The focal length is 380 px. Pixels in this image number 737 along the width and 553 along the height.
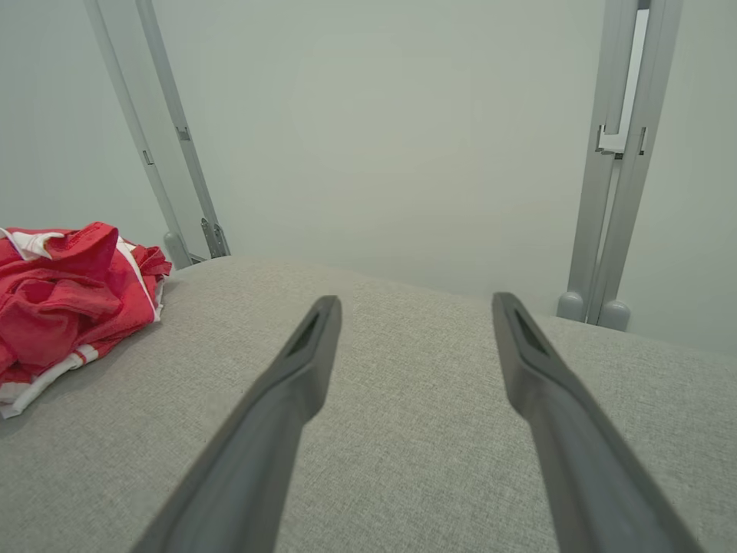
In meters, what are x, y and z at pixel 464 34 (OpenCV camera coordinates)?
(0.138, -0.348, 0.527)

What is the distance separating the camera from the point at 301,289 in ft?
1.482

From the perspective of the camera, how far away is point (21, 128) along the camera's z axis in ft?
2.587

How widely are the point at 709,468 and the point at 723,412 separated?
2.32 inches

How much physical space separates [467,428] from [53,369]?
35.2 cm

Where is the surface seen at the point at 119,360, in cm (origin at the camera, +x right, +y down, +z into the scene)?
(-22.9, 7.8, 36.7)

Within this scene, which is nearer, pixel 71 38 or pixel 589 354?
pixel 589 354

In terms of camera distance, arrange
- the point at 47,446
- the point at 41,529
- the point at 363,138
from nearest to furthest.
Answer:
the point at 41,529
the point at 47,446
the point at 363,138

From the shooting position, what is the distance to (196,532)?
0.177 feet

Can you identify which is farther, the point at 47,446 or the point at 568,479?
the point at 47,446

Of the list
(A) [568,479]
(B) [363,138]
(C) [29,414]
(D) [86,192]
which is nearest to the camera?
(A) [568,479]

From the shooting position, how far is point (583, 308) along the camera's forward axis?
0.589m

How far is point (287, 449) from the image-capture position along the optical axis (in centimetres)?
7.4

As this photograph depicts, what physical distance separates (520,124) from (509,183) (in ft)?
0.296

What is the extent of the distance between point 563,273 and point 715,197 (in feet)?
0.720

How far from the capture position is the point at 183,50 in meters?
0.903

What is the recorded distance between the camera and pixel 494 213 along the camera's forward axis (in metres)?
0.616

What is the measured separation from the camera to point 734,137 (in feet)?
1.295

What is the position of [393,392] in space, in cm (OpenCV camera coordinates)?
(1.9, 8.5, 27.7)

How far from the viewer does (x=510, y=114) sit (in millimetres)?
535

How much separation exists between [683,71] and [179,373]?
0.623 meters

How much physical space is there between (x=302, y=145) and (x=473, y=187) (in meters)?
0.388

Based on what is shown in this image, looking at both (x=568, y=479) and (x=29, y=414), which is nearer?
(x=568, y=479)
